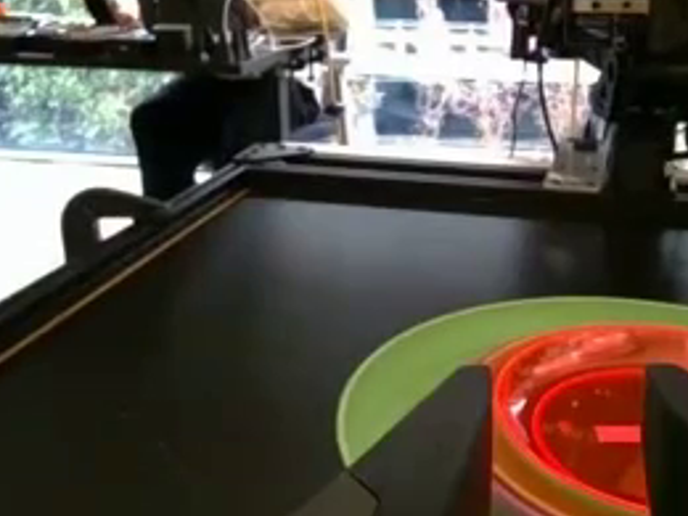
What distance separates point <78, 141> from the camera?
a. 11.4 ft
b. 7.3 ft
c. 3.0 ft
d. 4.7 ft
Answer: a
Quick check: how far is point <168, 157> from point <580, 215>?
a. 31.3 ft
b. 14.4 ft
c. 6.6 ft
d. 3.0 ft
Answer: c
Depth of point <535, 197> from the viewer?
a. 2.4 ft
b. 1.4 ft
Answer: a
